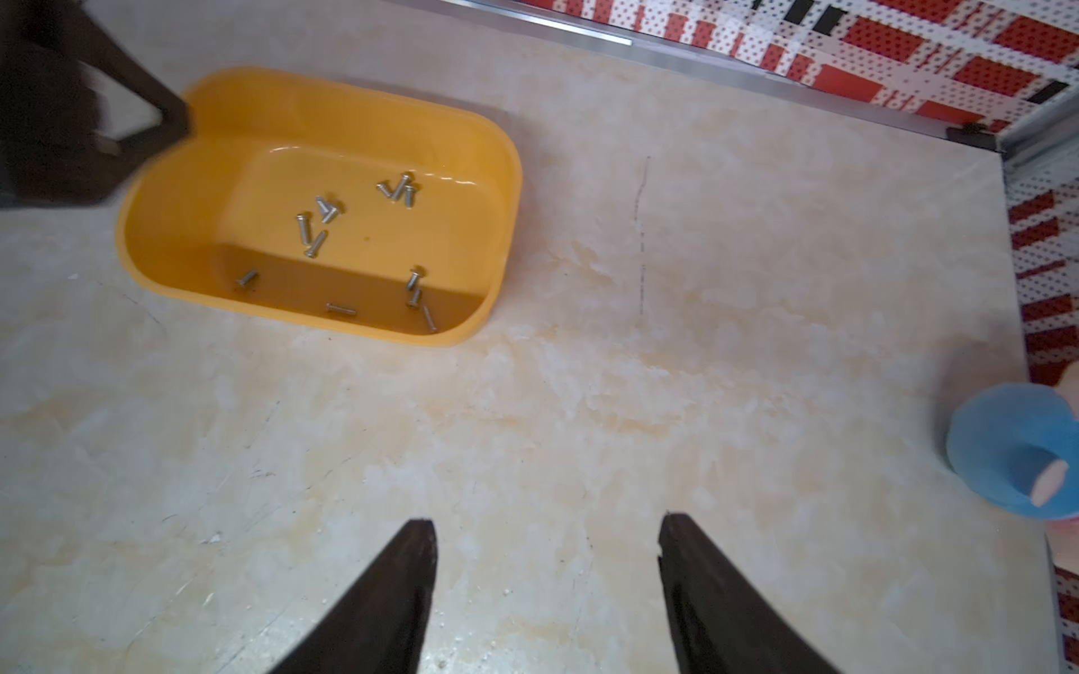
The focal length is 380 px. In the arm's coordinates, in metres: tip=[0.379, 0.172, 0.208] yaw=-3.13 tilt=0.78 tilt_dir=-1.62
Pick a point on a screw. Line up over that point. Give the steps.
Screw: at (301, 218)
Spot straight below the gripper: (525, 491)
Error right in the picture ≈ -0.187 m
Error up in the picture ≈ 0.192 m
Picture right, in the arm's axes = (cos(yaw), sin(yaw)) = (cos(-3.13), sin(-3.13)) = (-1.000, -0.012)
Picture up, in the arm's axes = (-sin(yaw), cos(yaw)) = (0.012, -1.000)
Move = error right × picture right + error up × picture up = -0.187 × (-1.000, -0.012) + 0.192 × (0.012, -1.000) = (0.189, -0.190) m
Target = tip + move = (0.379, 0.172) + (0.189, -0.190) = (0.568, -0.018) m
Length of the move = √(0.189² + (-0.190)²) = 0.268 m
Lined up before the move (within 0.02 m)? 0.268 ≥ 0.02, so no
